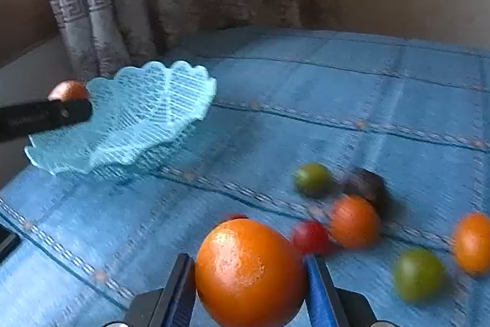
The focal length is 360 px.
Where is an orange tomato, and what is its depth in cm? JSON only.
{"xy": [356, 221], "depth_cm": 23.4}
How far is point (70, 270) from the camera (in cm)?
27.2
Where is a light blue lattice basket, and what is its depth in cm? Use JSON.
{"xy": [146, 112], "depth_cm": 44.3}
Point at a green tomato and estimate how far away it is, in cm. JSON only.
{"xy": [417, 269], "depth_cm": 19.8}
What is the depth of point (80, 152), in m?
0.40
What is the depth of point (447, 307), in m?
0.20
